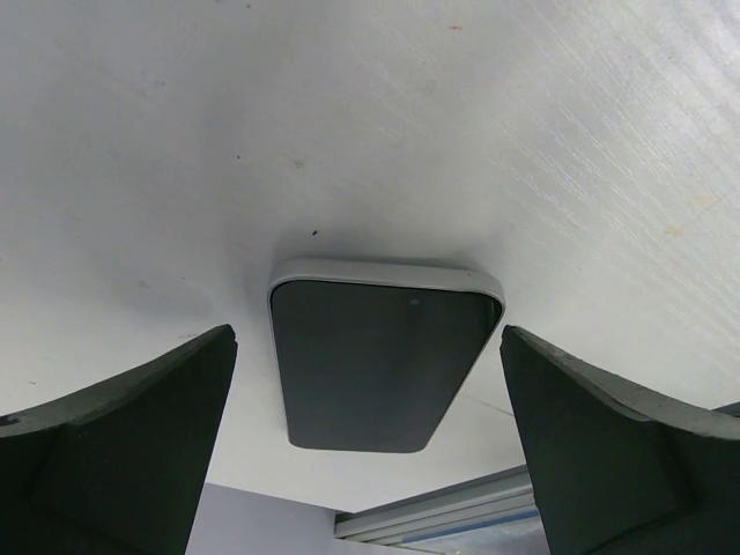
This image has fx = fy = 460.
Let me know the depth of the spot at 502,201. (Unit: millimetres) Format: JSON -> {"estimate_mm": 115}
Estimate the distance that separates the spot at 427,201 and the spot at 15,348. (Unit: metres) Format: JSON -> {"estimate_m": 0.169}
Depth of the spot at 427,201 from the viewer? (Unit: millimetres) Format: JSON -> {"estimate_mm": 115}
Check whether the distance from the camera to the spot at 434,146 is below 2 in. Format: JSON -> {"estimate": false}
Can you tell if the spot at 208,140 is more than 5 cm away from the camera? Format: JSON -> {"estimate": true}
